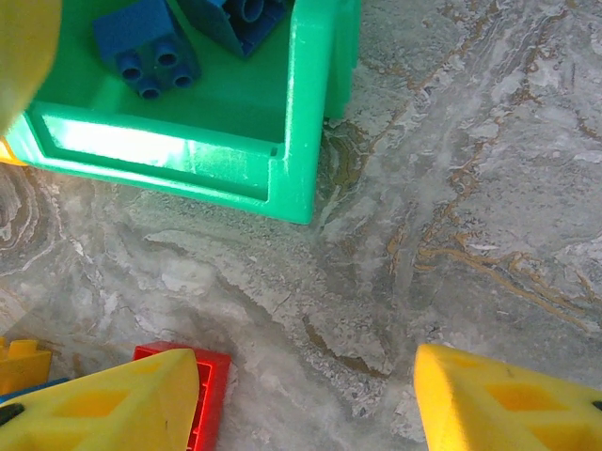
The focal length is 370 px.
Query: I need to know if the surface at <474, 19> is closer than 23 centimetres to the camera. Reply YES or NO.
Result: YES
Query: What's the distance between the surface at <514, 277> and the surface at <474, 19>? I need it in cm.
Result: ~11.6 centimetres
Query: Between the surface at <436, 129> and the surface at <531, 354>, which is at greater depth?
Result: The surface at <436, 129>, it's more distant.
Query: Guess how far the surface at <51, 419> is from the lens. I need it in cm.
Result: The depth is 6.0 centimetres.
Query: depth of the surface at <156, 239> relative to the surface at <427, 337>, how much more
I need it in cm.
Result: Around 2.4 centimetres deeper.
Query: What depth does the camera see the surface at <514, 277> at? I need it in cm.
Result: 14.3 centimetres or so.
